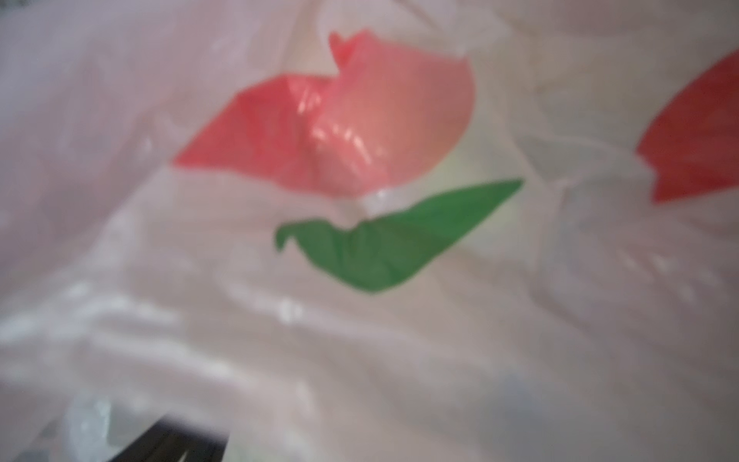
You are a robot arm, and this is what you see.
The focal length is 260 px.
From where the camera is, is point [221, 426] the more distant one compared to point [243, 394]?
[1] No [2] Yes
1
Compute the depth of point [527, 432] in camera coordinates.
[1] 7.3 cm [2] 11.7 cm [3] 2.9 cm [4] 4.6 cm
1
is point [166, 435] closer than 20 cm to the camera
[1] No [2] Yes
2
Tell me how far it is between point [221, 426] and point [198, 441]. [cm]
0.8 cm
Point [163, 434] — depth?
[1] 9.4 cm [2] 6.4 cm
2
